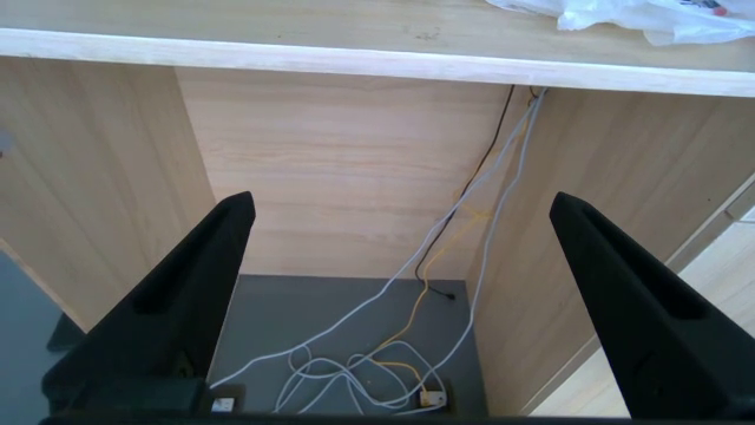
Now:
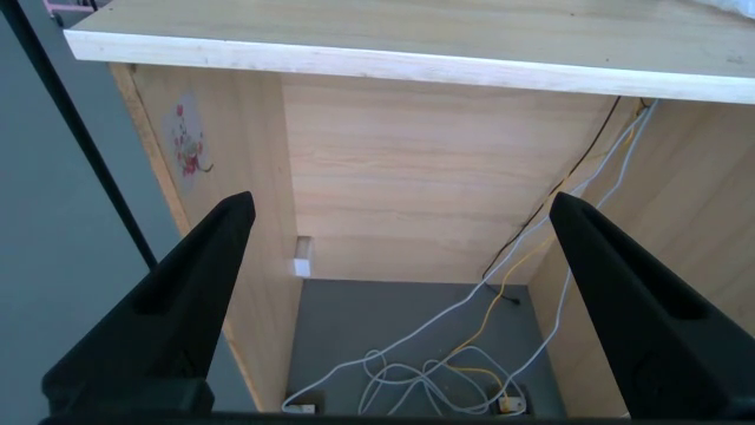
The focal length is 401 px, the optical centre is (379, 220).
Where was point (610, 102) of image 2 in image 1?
[505, 93]
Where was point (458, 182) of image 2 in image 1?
[371, 175]
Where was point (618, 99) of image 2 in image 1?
[512, 90]
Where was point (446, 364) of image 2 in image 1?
[371, 358]
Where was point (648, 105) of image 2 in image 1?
[536, 95]
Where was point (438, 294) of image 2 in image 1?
[372, 289]
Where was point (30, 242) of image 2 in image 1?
out of view
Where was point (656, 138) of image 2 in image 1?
[546, 129]
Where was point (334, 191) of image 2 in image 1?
[250, 185]
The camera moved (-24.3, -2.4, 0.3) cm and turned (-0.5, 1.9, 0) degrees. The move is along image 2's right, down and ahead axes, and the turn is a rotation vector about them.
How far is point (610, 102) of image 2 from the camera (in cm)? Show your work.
Same point in image 1: (505, 93)
Lens distortion: small
Corrected for the turn = (505, 93) rotated by (0.5, -1.9, 0) degrees = (491, 90)
Disparity in x = 491 - 610 = -119 px
Pixels from centre = 491 - 379 = 112 px
Depth = (focal length * move right - pixels from centre * move ahead) / disparity = (401 * (-24.3) - 112 * 0.3) / (-119) = (-9744.3 - 33.6) / (-119) = -9777.9 / (-119) = 82.2 cm
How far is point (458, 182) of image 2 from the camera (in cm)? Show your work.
Same point in image 1: (371, 175)
Lens distortion: small
Corrected for the turn = (371, 175) rotated by (0.5, -1.9, 0) degrees = (358, 171)
Disparity in x = 358 - 458 = -100 px
Pixels from centre = 358 - 379 = -21 px
Depth = (focal length * move right - pixels from centre * move ahead) / disparity = (401 * (-24.3) - (-21) * 0.3) / (-100) = (-9744.3 - (-6.3)) / (-100) = -9738 / (-100) = 97.4 cm
